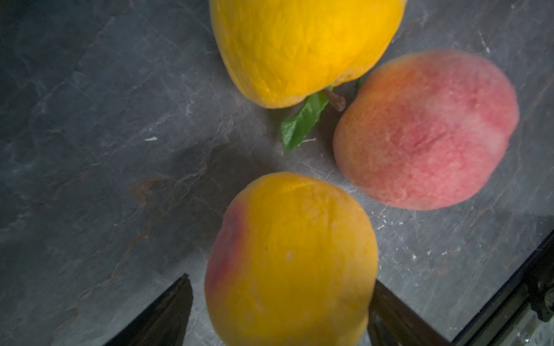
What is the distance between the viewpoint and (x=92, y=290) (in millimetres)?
103

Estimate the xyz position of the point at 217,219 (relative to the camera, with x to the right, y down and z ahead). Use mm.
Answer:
(-35, 26, 118)

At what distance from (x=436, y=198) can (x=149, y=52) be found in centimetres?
15.5

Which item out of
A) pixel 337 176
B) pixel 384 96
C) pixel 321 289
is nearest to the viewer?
pixel 321 289

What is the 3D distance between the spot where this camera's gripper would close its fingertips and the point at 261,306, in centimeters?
3.6

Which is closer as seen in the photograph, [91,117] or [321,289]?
[321,289]

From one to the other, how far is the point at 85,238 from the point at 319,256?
118mm

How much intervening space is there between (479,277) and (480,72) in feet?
0.760

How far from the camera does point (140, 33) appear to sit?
0.098m

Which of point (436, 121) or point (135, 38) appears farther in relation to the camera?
point (135, 38)

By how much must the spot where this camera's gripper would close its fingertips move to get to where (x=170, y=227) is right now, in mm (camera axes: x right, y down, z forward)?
(-60, -22, 16)

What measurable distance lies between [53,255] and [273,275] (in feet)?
0.381

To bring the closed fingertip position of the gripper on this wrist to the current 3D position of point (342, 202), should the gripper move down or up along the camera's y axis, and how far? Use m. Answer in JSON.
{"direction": "up", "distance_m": 0.040}

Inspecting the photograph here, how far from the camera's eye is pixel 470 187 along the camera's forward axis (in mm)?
85

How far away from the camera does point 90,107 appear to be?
0.095 m

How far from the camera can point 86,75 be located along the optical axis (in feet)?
0.307

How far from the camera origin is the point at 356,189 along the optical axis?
14.7 centimetres

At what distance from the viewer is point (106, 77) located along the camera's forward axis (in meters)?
0.096

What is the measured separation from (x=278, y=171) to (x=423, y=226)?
0.145 metres

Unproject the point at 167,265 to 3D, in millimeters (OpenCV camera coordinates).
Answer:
(-63, 49, 112)

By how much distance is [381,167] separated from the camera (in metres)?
0.090

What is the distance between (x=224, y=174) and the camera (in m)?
0.117

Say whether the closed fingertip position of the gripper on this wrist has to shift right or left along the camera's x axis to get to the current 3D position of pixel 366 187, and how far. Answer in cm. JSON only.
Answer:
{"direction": "right", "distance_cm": 4.9}

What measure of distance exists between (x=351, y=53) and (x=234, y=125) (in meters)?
0.072

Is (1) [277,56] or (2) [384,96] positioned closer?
(1) [277,56]

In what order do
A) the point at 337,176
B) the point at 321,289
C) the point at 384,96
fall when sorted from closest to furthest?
the point at 321,289 → the point at 384,96 → the point at 337,176

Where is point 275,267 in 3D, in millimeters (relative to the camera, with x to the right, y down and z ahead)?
(0, 28, 62)
